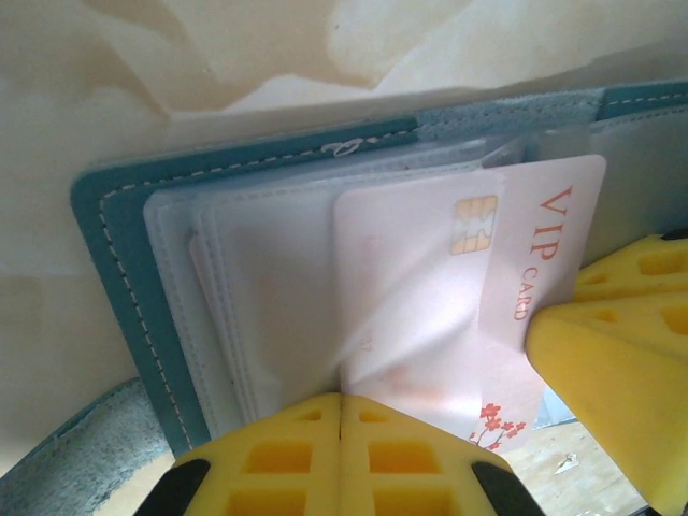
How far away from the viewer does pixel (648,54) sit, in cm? approximately 9.3 cm
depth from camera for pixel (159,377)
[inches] approximately 3.1 in
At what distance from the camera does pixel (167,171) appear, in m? approximately 0.064 m
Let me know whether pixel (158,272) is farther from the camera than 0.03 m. yes
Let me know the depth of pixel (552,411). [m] approximately 0.129 m
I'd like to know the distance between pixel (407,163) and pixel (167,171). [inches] approximately 1.5 in
